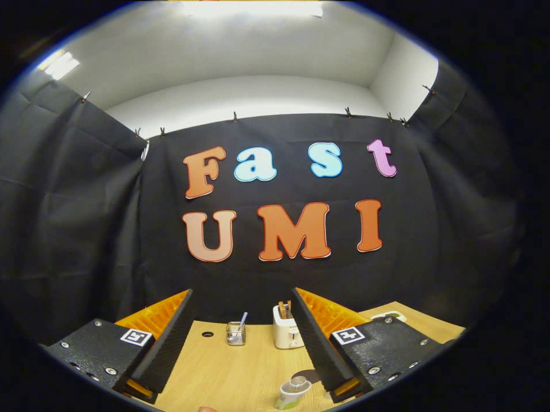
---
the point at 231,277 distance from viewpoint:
80 cm.
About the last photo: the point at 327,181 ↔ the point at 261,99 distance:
107 cm.
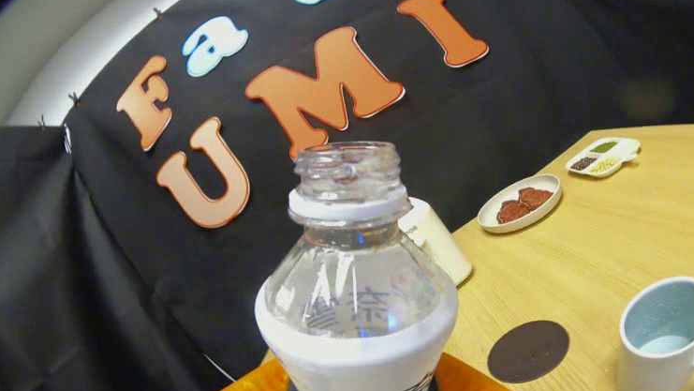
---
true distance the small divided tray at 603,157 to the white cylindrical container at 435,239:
43 cm.
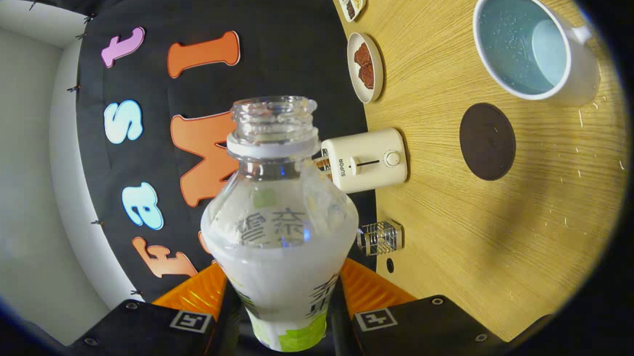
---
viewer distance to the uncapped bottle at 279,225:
8 cm.
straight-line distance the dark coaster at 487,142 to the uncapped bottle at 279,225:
28 cm.
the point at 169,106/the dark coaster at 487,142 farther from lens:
The point at 169,106.
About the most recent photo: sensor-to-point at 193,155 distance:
72 cm.
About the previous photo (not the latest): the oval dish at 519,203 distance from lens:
55 cm.
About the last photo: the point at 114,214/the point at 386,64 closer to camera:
The point at 386,64.
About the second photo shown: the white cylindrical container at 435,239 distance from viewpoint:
44 cm.
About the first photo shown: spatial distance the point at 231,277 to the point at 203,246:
22 cm.
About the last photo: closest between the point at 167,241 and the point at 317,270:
The point at 317,270.
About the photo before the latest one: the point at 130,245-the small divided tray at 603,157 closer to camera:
The small divided tray at 603,157.
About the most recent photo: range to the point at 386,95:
47 cm.
